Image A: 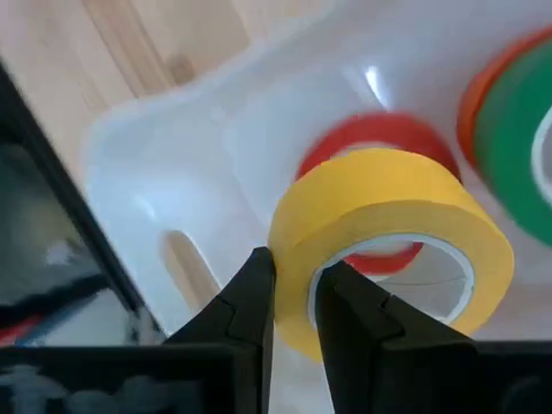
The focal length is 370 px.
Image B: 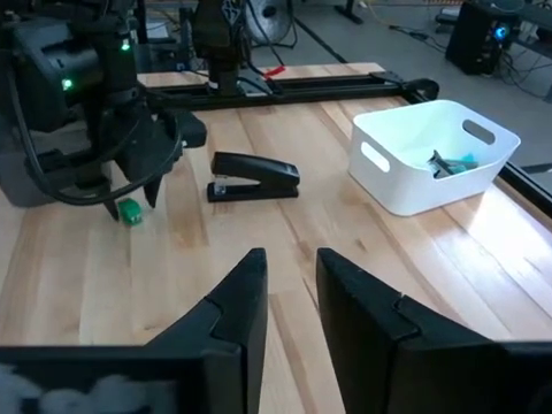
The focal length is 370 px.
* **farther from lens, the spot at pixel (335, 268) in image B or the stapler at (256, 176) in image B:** the stapler at (256, 176) in image B
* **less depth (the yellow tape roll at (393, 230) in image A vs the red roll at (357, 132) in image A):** the yellow tape roll
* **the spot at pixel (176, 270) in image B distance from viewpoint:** 399mm
